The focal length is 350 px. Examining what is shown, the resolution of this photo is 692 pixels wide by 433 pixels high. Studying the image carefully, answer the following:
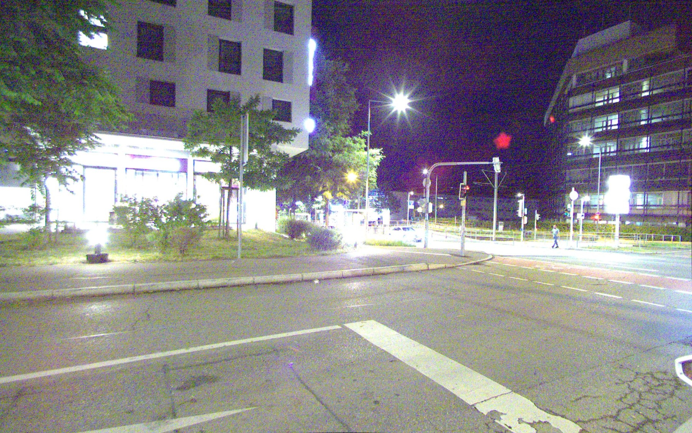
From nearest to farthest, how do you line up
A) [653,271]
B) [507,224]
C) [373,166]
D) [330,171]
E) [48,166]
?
[48,166], [653,271], [330,171], [373,166], [507,224]

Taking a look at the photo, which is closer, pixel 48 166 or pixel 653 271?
pixel 48 166

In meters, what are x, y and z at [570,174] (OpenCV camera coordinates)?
(36.45, -7.09, 58.30)

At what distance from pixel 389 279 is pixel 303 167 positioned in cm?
2954

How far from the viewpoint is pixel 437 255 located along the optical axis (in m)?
13.1

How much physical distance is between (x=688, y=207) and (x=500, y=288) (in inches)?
2269

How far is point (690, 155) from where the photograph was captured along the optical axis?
154ft

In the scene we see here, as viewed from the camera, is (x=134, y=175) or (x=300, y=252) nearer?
(x=300, y=252)

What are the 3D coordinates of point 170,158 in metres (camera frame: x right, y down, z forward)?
(-9.57, -3.12, 19.04)

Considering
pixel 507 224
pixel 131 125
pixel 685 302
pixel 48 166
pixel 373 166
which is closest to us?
pixel 685 302

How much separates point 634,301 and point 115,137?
19.9 meters

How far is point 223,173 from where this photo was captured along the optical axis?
13.6 metres

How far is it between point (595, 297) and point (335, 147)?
2716 cm

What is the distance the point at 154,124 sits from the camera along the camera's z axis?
61.3ft

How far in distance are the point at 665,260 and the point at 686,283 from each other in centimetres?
762

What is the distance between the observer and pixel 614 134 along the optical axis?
172 ft

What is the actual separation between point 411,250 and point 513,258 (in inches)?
154

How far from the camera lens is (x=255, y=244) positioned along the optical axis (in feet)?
40.8

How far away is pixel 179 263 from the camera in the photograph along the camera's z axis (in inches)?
318

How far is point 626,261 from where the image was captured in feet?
44.5

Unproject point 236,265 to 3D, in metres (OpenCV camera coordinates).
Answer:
(-2.61, 1.04, 8.24)

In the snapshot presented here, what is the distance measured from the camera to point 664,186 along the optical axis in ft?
157
